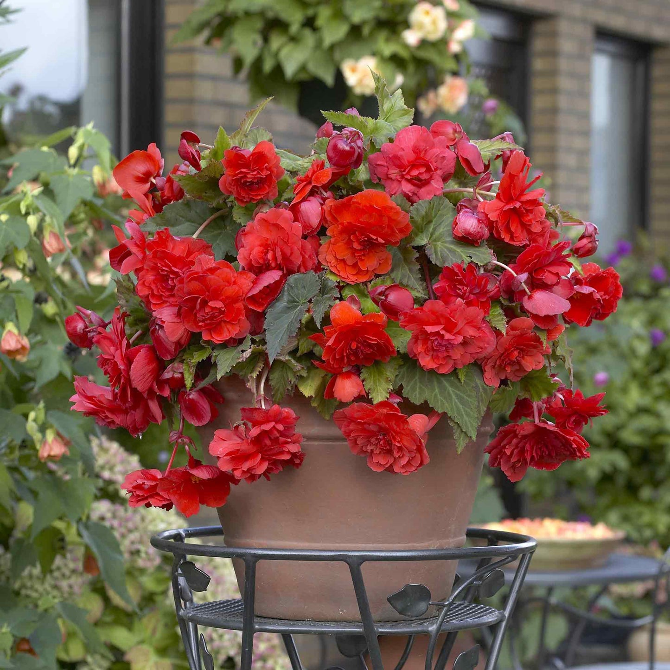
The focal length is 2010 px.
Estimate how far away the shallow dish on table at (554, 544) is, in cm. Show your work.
Endpoints: (484, 528), (612, 529)
True size ≈ 28.9 cm
Size in the image = √((612 − 484)² + (529 − 528)²) = 128 px
Distance from the camera = focal length × true size / size in the image = 2010 × 28.9 / 128 = 453.8 cm
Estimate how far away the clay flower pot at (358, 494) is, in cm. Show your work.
Endpoints: (199, 432), (490, 432)
True size ≈ 31.0 cm
Size in the image = 490 − 199 = 291 px
Distance from the camera = focal length × true size / size in the image = 2010 × 31.0 / 291 = 214.1 cm
